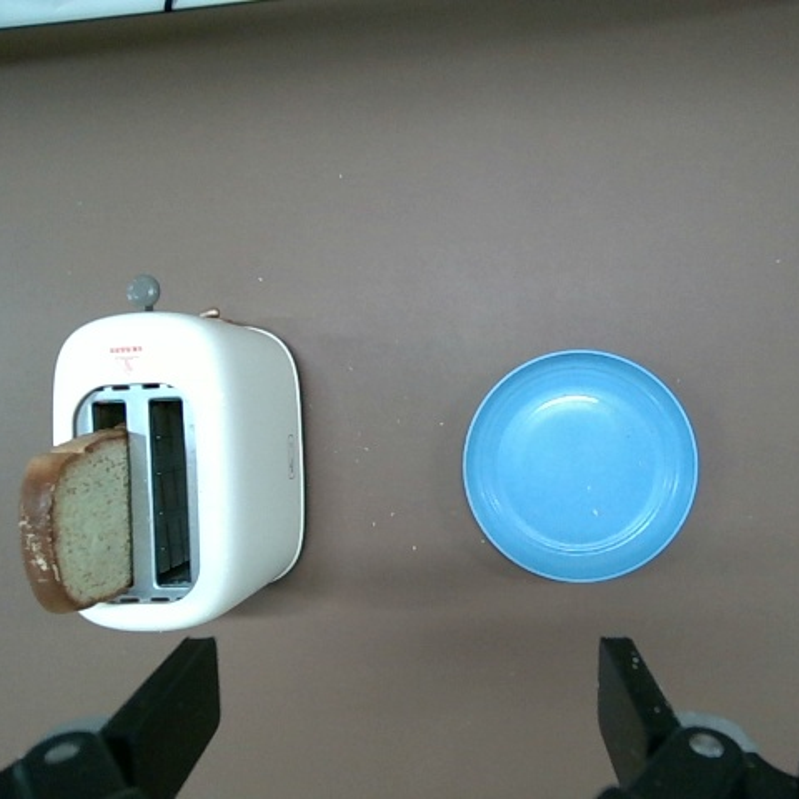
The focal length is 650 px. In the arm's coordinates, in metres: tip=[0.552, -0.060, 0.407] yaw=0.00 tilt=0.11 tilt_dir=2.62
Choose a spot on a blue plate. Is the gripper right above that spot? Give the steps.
Blue plate: at (581, 448)
Where the gripper would land: (486, 462)
Offset right in the image ~ 0.083 m
Offset up in the image ~ 0.011 m
Image right, in the arm's axes = (cos(yaw), sin(yaw)) = (cos(0.00), sin(0.00)) = (1.000, 0.000)
Image up, in the arm's axes = (-sin(yaw), cos(yaw)) = (0.000, 1.000)
Move = offset right * image right + offset up * image up = 0.083 * (1.000, 0.000) + 0.011 * (0.000, 1.000) = (0.083, 0.011) m
Target = tip + move = (0.552, -0.060) + (0.083, 0.011) = (0.635, -0.049) m
Length of the move = sqrt(0.083**2 + 0.011**2) = 0.084 m
Lined up (within 0.02 m)? 0.084 >= 0.02, so no
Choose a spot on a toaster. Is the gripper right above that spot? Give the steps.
Toaster: at (200, 387)
Where the gripper would land: (486, 462)
Offset right in the image ~ -0.186 m
Offset up in the image ~ 0.069 m
Image right, in the arm's axes = (cos(yaw), sin(yaw)) = (cos(0.00), sin(0.00)) = (1.000, 0.000)
Image up, in the arm's axes = (-sin(yaw), cos(yaw)) = (0.000, 1.000)
Move = offset right * image right + offset up * image up = -0.186 * (1.000, 0.000) + 0.069 * (0.000, 1.000) = (-0.186, 0.069) m
Target = tip + move = (0.552, -0.060) + (-0.186, 0.069) = (0.366, 0.009) m
Length of the move = sqrt((-0.186)**2 + 0.069**2) = 0.198 m
Lined up (within 0.02 m)? 0.198 >= 0.02, so no
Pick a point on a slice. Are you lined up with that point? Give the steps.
Slice: at (74, 523)
Where the gripper would land: (486, 462)
Offset right in the image ~ -0.239 m
Offset up in the image ~ -0.012 m
Image right, in the arm's axes = (cos(yaw), sin(yaw)) = (cos(0.00), sin(0.00)) = (1.000, 0.000)
Image up, in the arm's axes = (-sin(yaw), cos(yaw)) = (0.000, 1.000)
Move = offset right * image right + offset up * image up = -0.239 * (1.000, 0.000) + (-0.012) * (0.000, 1.000) = (-0.239, -0.012) m
Target = tip + move = (0.552, -0.060) + (-0.239, -0.012) = (0.313, -0.072) m
Length of the move = sqrt((-0.239)**2 + (-0.012)**2) = 0.239 m
Lined up (within 0.02 m)? 0.239 >= 0.02, so no
